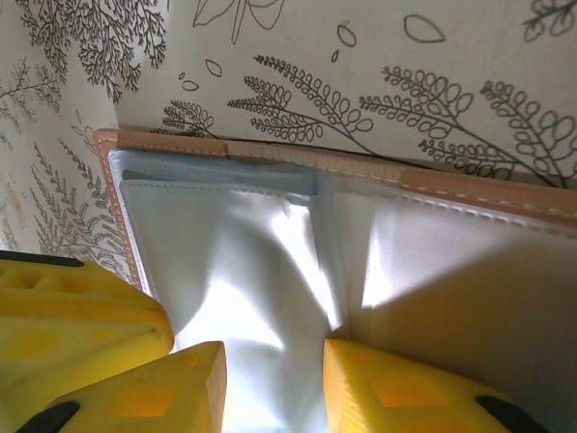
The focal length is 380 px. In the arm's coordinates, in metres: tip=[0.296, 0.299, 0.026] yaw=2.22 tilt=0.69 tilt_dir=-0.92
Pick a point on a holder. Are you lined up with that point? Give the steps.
Holder: at (461, 190)
Going straight down, the gripper lands at: (295, 339)
Offset right in the image ≈ 0.032 m
Offset up in the image ≈ 0.049 m
Image right, in the arm's axes = (cos(yaw), sin(yaw)) = (cos(2.22), sin(2.22)) = (-0.605, 0.797)
Image up, in the arm's axes = (-sin(yaw), cos(yaw)) = (-0.797, -0.605)
Move = offset right · image right + offset up · image up = 0.032 · (-0.605, 0.797) + 0.049 · (-0.797, -0.605) = (-0.058, -0.004) m
Goal = tip + move = (0.296, 0.299) + (-0.058, -0.004) = (0.238, 0.295) m
Distance to move = √((-0.058)² + (-0.004)²) = 0.058 m
Lined up (within 0.02 m)? 0.058 ≥ 0.02, so no
